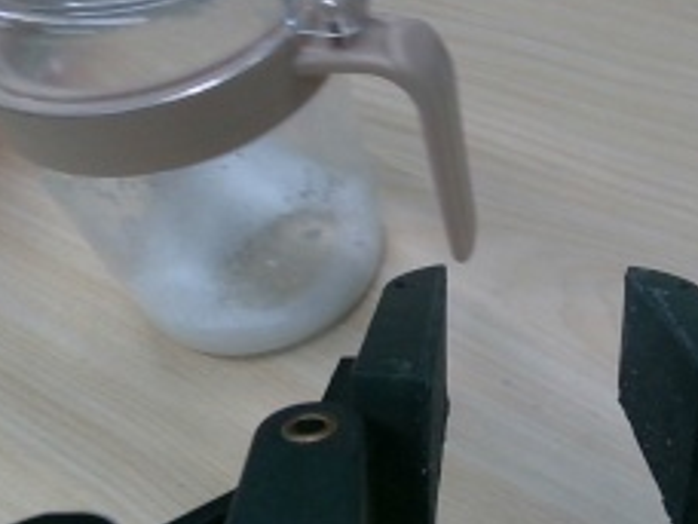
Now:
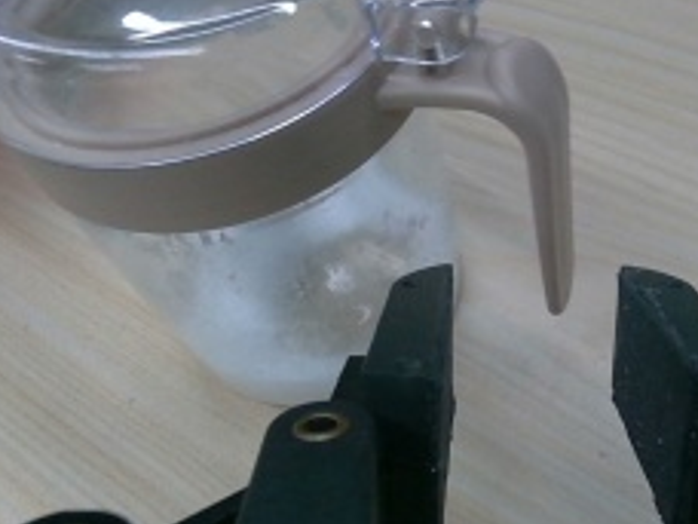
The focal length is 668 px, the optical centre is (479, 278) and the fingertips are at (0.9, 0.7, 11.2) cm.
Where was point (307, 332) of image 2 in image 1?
[246, 291]
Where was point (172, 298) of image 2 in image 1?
[125, 245]
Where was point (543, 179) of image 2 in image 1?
[437, 134]
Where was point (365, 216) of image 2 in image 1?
[291, 170]
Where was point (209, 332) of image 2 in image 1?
[158, 281]
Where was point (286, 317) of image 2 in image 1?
[227, 274]
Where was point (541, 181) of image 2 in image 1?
[436, 136]
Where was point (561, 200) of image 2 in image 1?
[455, 155]
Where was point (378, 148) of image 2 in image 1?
[297, 108]
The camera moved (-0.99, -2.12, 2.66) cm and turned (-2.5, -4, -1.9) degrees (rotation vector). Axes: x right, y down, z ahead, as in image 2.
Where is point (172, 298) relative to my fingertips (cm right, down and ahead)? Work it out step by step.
Same point in image 1: (125, 245)
Lens distortion: small
With the camera's turn undone = (125, 245) rotated by (2.5, 4, 1.9) degrees = (183, 207)
Disparity in y = 207 - 298 = -91 px
Pixels from centre = 207 - 278 = -71 px
Depth = (focal length * move down - pixels from centre * move ahead) / disparity = (668 * (-2.12) - (-71) * 2.66) / (-91) = (-1416.16 - (-188.86)) / (-91) = -1227.3 / (-91) = 13.5 cm
Right of the camera = (x - centre x) * depth / focal length = (172 - 479) * 13.5 / 668 = -6.2 cm
Down from the camera = (y - centre y) * depth / focal length = (298 - 278) * 13.5 / 668 = 0.4 cm
Offset = (right, down, depth) - fingertips = (-6.2, 0.4, 13.5) - (0.9, 0.7, 11.2) = (-7.1, -0.3, 2.3) cm
Between the fingers? no
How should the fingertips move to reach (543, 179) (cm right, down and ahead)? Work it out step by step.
Same point in image 1: (437, 134)
Lens distortion: small
With the camera's turn undone = (437, 134) rotated by (2.5, 4, 1.9) degrees = (489, 103)
Disparity in y = 103 - 179 = -76 px
Pixels from centre = 103 - 278 = -175 px
Depth = (focal length * move down - pixels from centre * move ahead) / disparity = (668 * (-2.12) - (-175) * 2.66) / (-76) = (-1416.16 - (-465.5)) / (-76) = -950.66 / (-76) = 12.5 cm
Right of the camera = (x - centre x) * depth / focal length = (543 - 479) * 12.5 / 668 = 1.2 cm
Down from the camera = (y - centre y) * depth / focal length = (179 - 278) * 12.5 / 668 = -1.9 cm
Offset = (right, down, depth) - fingertips = (1.2, -1.9, 12.5) - (0.9, 0.7, 11.2) = (0.3, -2.6, 1.3) cm
Between the fingers? no
